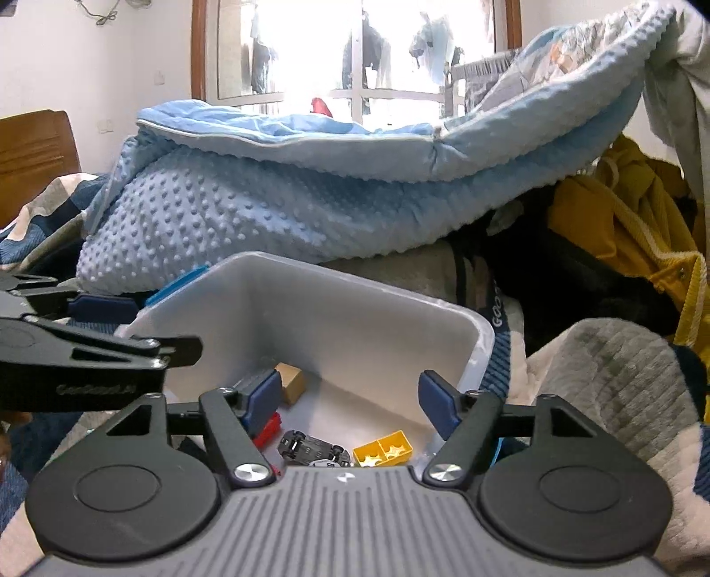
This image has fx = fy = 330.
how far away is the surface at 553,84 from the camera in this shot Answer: around 249 millimeters
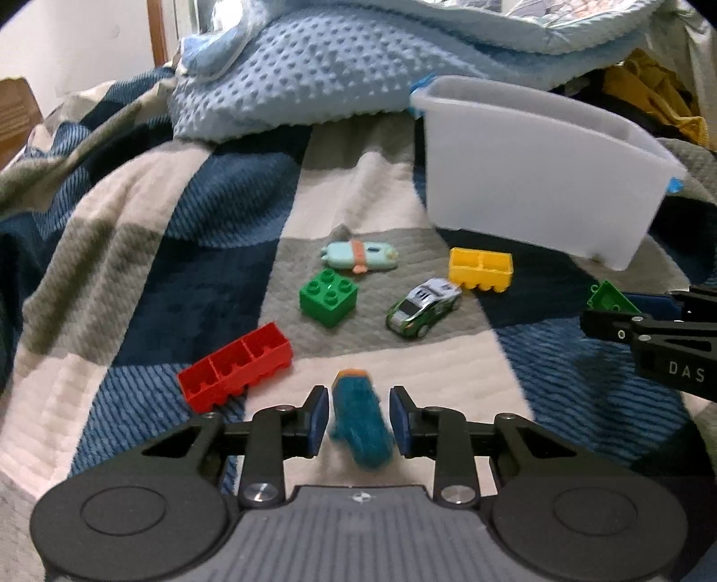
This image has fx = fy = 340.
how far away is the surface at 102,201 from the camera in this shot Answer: around 273 millimeters
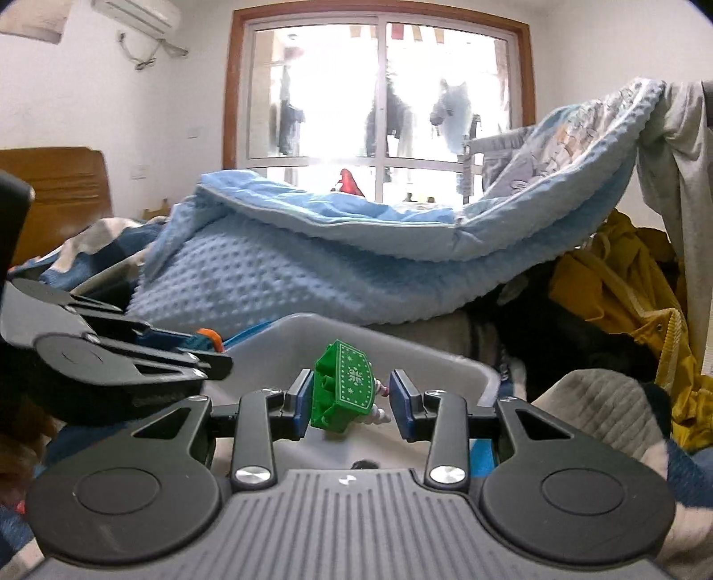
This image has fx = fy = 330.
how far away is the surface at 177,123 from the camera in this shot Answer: around 2037 millimeters
